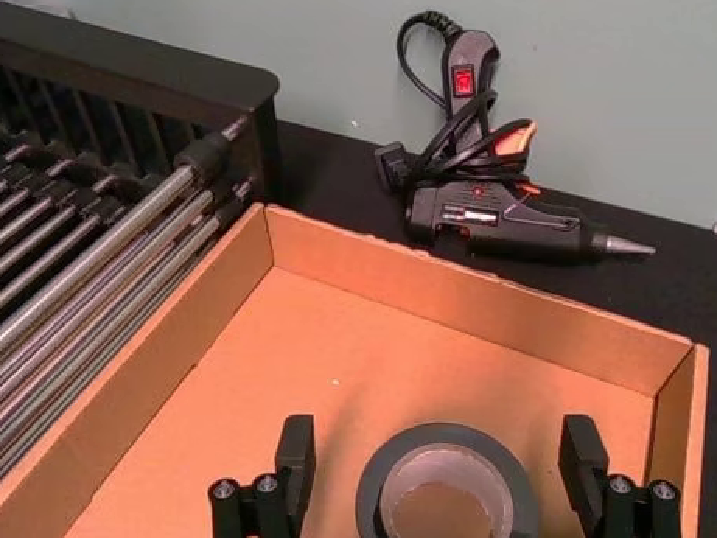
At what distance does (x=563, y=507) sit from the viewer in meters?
0.226

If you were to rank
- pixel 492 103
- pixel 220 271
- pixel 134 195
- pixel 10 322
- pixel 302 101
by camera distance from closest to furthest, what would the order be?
pixel 10 322, pixel 220 271, pixel 492 103, pixel 134 195, pixel 302 101

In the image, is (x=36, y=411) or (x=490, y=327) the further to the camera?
(x=490, y=327)

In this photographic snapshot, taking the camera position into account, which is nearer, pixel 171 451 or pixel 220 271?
pixel 171 451

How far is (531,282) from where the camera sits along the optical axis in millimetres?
304

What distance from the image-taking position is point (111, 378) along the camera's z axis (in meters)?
0.224

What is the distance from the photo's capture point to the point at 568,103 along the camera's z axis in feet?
1.002

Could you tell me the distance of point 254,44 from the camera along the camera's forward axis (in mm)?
374

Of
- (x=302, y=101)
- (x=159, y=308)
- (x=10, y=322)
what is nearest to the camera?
(x=10, y=322)

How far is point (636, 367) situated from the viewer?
0.248m

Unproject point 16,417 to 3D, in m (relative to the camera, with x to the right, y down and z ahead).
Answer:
(-0.107, 0.047, 0.204)

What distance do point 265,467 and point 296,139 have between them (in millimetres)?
221

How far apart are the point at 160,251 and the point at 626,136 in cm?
23.1

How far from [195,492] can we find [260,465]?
0.082 feet

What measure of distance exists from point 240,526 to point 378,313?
153 mm

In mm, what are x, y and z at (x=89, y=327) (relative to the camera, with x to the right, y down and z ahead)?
(-93, 20, 222)

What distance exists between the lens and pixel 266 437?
0.251m

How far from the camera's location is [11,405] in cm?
20.0

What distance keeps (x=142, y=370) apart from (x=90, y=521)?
0.055m

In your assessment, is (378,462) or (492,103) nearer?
(378,462)

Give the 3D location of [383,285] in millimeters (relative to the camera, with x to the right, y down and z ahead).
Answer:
(12, 7, 287)

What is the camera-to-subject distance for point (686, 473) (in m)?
0.188

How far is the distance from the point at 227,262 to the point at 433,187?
10.7cm
